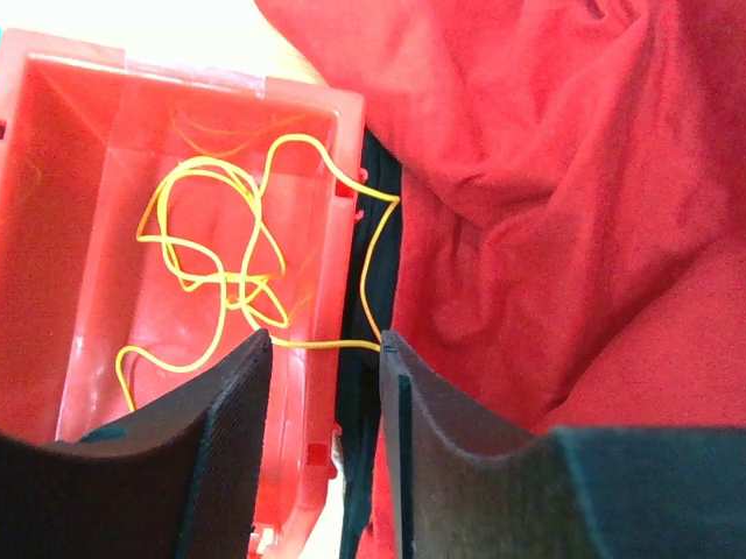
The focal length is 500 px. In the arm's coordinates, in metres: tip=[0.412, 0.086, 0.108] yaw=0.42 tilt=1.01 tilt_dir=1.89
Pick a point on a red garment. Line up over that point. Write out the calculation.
Red garment: at (614, 133)
Where the gripper would land: (322, 342)
Gap right in the picture ≈ 0.114 m
Gap up in the picture ≈ 0.081 m
Picture right, in the arm's axes = (cos(yaw), sin(yaw)) = (cos(0.42), sin(0.42)) = (0.913, 0.408)
Picture up, in the arm's axes = (-sin(yaw), cos(yaw)) = (-0.408, 0.913)
Move = gap right * picture right + gap up * picture up = 0.114 * (0.913, 0.408) + 0.081 * (-0.408, 0.913) = (0.071, 0.120) m
New position = tip + move = (0.412, 0.086) + (0.071, 0.120) = (0.483, 0.206) m
Distance to move = sqrt(0.071^2 + 0.120^2) = 0.139 m
Already lined up (within 0.02 m)? 0.139 >= 0.02, so no
